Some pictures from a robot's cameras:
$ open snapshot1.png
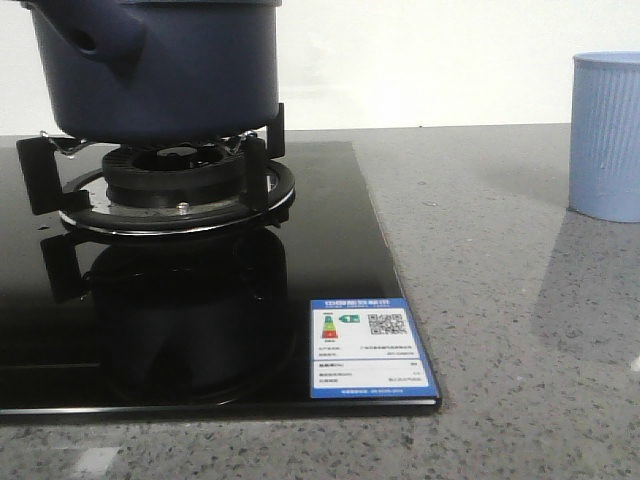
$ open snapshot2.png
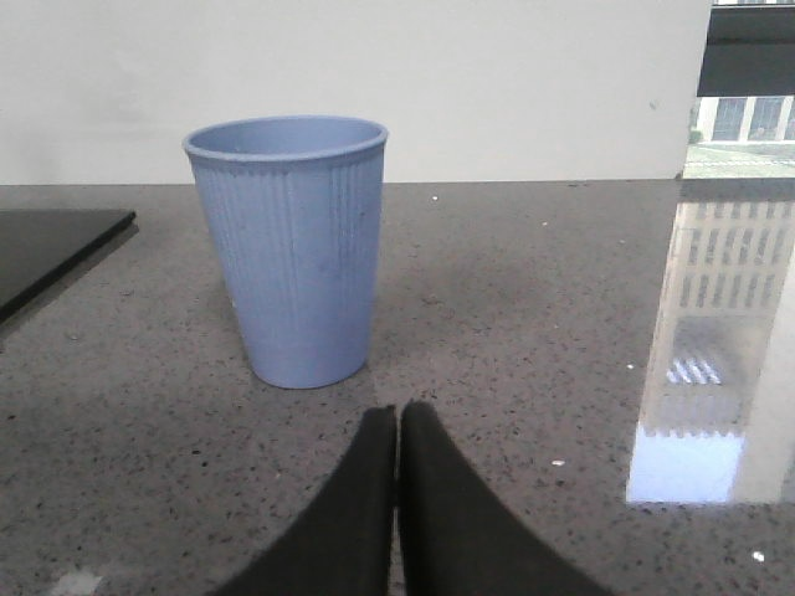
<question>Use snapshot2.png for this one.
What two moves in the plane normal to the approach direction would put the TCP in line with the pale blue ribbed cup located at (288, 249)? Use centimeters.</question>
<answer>4.2 left and 0.2 up</answer>
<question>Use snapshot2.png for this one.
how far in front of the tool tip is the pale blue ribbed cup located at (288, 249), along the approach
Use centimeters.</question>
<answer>12.6</answer>
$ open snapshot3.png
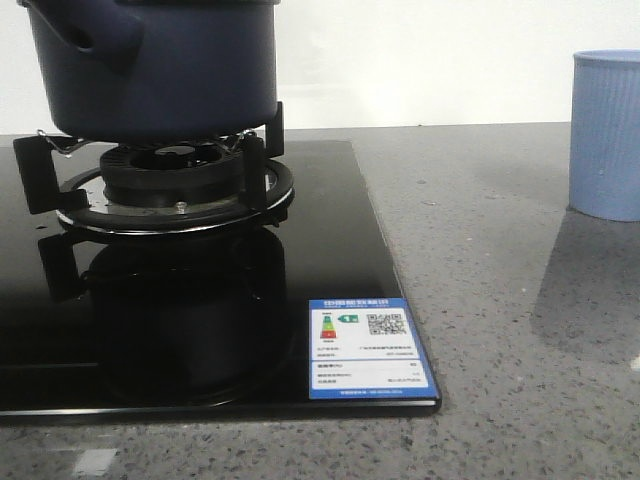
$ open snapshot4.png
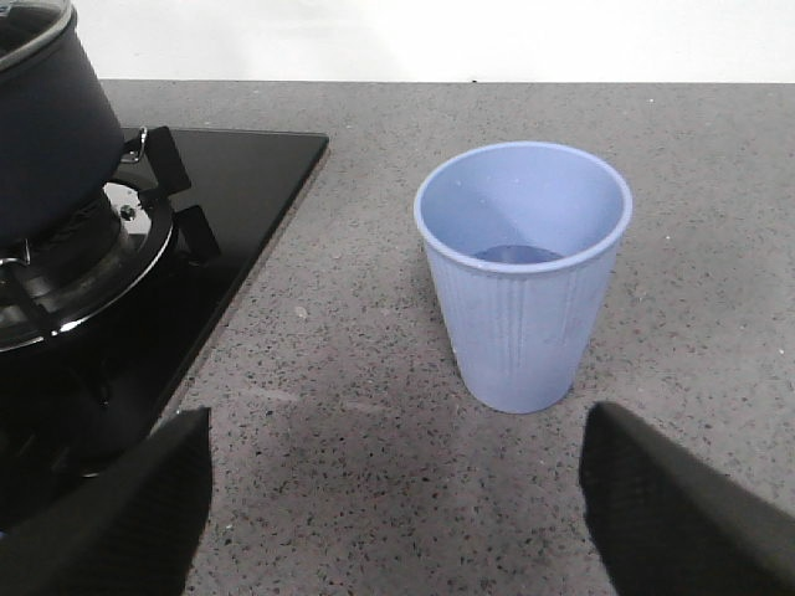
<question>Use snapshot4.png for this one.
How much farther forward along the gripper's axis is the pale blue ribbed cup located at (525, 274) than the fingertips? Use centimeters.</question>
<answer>9.8</answer>
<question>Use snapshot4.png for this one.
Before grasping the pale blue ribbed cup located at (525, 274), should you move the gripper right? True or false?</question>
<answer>True.</answer>
